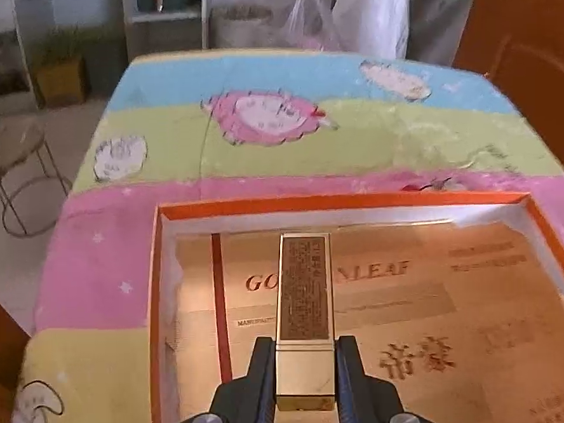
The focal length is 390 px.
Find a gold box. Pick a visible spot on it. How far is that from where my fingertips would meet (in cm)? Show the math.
Where the fingertips would meet: at (306, 349), depth ≈ 13.1 cm
Gold box: at (305, 329), depth ≈ 12.0 cm
Ahead = object depth - fingertip depth = 12.0 - 13.1 = -1.1 cm
Right of the fingertips ≈ 0.0 cm
Down from the fingertips ≈ -0.9 cm
Distance = sqrt(ahead^2 + right^2 + down^2) = sqrt((-1.1)^2 + 0.0^2 + (-0.9)^2) = 1.4 cm
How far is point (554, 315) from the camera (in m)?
0.254
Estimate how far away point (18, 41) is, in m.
1.183
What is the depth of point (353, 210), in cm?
27.8
